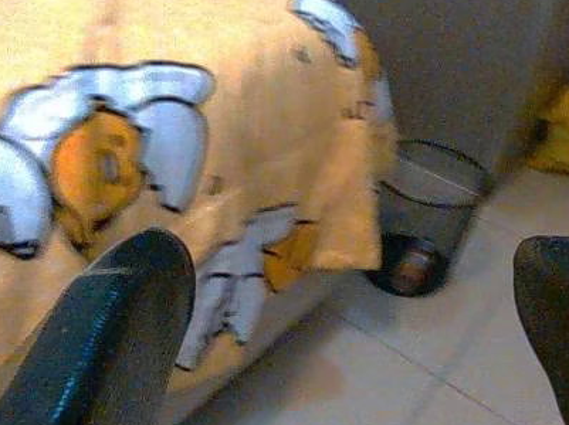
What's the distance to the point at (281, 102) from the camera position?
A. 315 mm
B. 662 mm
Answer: B
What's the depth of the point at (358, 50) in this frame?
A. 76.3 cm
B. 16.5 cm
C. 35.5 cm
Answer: A
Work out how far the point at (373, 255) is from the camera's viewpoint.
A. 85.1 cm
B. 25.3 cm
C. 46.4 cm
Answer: A
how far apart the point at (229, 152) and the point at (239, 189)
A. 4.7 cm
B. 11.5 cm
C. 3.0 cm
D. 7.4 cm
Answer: A
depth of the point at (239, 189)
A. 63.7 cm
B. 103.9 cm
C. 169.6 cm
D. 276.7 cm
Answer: A
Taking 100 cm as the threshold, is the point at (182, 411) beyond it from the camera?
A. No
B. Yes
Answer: A
